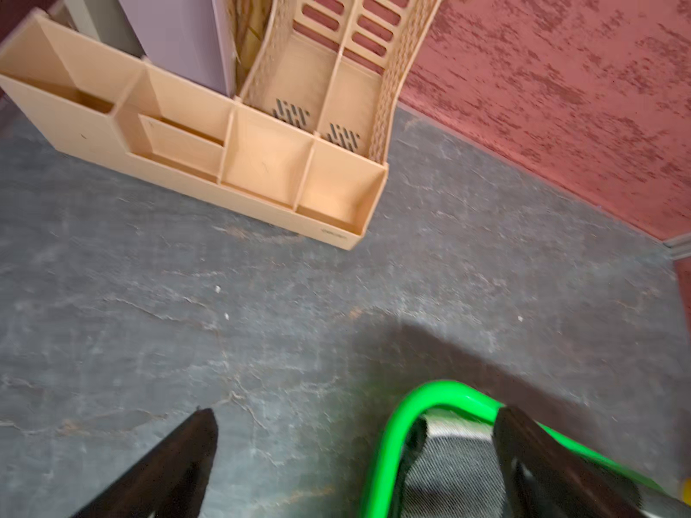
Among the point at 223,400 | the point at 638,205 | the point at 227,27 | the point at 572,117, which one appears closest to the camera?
the point at 227,27

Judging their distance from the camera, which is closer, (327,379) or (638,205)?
(327,379)

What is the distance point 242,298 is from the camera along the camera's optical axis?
32.3 centimetres

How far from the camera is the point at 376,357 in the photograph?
0.35 metres

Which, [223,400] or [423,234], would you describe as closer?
[223,400]

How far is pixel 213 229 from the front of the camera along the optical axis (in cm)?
33.7

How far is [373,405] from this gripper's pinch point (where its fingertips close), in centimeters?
26.1

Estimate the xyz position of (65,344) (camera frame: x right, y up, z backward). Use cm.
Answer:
(-24.6, -7.1, -26.6)

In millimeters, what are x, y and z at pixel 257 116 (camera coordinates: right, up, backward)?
(-87, 133, -291)

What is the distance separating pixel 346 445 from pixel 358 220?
0.24 m

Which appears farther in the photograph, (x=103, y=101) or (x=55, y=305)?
(x=103, y=101)

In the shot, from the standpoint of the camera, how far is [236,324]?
313 millimetres

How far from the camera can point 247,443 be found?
0.28 m

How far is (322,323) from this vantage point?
0.34 meters

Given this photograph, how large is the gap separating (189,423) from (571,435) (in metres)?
0.52

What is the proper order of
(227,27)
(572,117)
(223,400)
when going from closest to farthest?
1. (227,27)
2. (223,400)
3. (572,117)

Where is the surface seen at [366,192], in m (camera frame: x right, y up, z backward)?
(0.026, 0.077, -0.358)

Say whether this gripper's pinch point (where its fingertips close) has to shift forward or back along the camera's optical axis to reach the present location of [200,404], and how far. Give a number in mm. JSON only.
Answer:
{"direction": "forward", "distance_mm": 187}

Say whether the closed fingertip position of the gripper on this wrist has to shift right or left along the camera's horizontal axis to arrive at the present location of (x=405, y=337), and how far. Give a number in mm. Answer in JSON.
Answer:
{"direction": "right", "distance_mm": 73}

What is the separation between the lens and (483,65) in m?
0.45

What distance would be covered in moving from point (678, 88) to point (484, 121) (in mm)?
263

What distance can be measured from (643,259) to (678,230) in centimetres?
15.6

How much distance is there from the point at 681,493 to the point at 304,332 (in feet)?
2.09

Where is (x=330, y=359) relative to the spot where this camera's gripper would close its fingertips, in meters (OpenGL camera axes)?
(-0.020, -0.058, -0.237)

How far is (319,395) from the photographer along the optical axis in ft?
1.04

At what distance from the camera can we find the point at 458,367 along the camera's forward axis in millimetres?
380

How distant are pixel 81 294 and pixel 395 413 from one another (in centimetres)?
30.5
